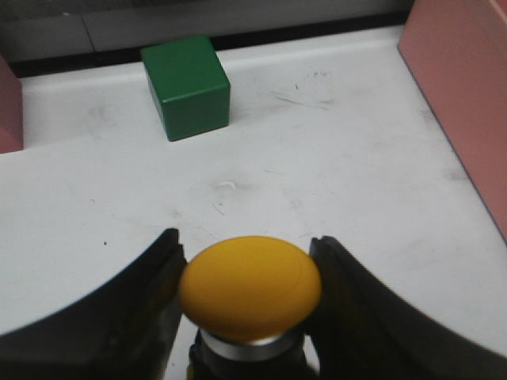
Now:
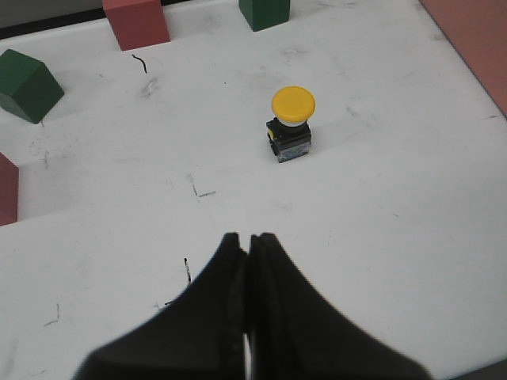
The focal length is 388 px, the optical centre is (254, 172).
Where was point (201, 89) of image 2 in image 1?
[60, 254]
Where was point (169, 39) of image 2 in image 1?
[21, 146]
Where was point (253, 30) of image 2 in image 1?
[170, 139]
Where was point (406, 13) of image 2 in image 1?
[410, 127]
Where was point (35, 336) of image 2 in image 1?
out of view
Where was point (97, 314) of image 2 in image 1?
out of view
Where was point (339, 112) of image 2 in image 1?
hidden
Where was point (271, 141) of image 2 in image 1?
out of view
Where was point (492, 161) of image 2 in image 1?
out of view
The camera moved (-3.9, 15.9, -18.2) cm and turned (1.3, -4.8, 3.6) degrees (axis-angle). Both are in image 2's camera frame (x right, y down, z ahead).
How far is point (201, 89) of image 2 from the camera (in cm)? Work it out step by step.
In image 1: (60, 254)
Lens distortion: small
Corrected for the turn = (60, 254) rotated by (-1.3, 4.8, -3.6) degrees = (104, 271)
Shift in y = 271 - 89 = 182 px
Pixels from centre = 271 - 172 = 99 px
Depth = (focal length * move down - pixels from centre * move ahead) / shift = (388 * 15.9 - 99 * (-18.2)) / 182 = (6169.2 - (-1801.8)) / 182 = 7971 / 182 = 43.8 cm
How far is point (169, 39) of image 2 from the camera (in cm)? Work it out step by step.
In image 1: (21, 146)
Lens distortion: small
Corrected for the turn = (21, 146) rotated by (-1.3, 4.8, -3.6) degrees = (63, 169)
Shift in y = 169 - 39 = 130 px
Pixels from centre = 169 - 172 = -3 px
Depth = (focal length * move down - pixels from centre * move ahead) / shift = (388 * 15.9 - (-3) * (-18.2)) / 130 = (6169.2 - 54.6) / 130 = 6114.6 / 130 = 47.0 cm
